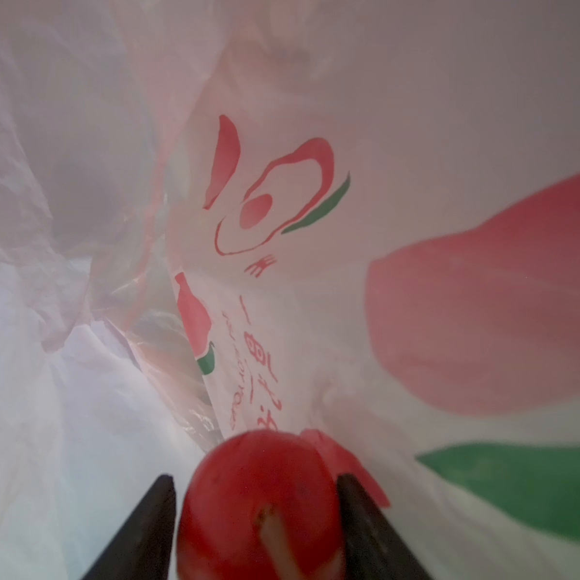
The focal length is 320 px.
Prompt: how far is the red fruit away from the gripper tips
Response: 19 mm.

